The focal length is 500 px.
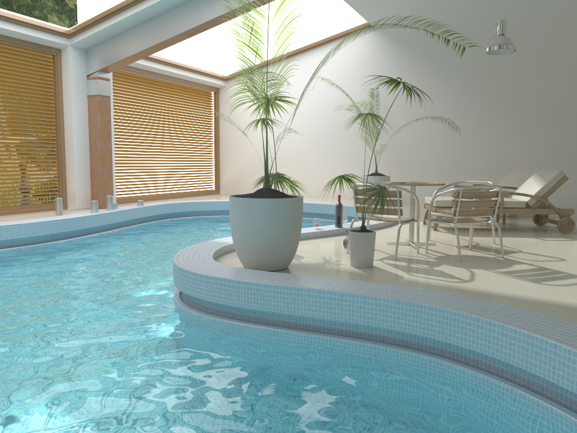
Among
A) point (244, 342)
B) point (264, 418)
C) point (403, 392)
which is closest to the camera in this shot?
point (264, 418)

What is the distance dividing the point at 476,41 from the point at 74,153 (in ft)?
29.1

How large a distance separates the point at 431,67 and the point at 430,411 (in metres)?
10.5

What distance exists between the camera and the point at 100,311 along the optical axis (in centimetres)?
402

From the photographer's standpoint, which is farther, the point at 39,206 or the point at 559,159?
the point at 559,159

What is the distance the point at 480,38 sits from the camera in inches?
438

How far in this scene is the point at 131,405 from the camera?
8.12ft

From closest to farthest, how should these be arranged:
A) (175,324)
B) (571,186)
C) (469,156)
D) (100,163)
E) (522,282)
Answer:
(175,324)
(522,282)
(100,163)
(571,186)
(469,156)

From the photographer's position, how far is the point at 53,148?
31.4 ft

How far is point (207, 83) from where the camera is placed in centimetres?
1348

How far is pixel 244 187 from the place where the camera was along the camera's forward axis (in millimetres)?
14101

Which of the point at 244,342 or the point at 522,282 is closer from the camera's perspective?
the point at 244,342

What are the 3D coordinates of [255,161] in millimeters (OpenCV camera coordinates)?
(-915, -1525, 13870)

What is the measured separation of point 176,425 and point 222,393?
359mm

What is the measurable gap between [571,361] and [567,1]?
10.5 m

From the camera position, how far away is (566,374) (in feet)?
7.86

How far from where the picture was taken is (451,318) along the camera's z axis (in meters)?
2.98

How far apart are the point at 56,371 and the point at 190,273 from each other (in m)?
1.32

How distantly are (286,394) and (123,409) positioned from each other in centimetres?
81

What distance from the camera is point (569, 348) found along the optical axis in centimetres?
237

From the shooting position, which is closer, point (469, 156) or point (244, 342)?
point (244, 342)

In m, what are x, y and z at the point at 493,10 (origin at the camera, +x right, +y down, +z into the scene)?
(4.50, -4.51, 10.97)

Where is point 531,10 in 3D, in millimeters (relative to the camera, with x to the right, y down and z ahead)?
(5178, -4384, 10666)
